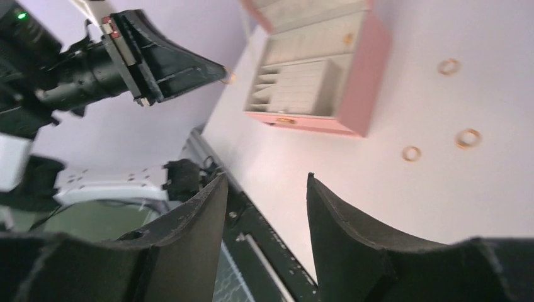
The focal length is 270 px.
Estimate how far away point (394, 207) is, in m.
0.364
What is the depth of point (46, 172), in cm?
49.5
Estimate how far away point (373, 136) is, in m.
0.414
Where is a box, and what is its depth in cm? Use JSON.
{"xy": [317, 78], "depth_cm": 42.8}
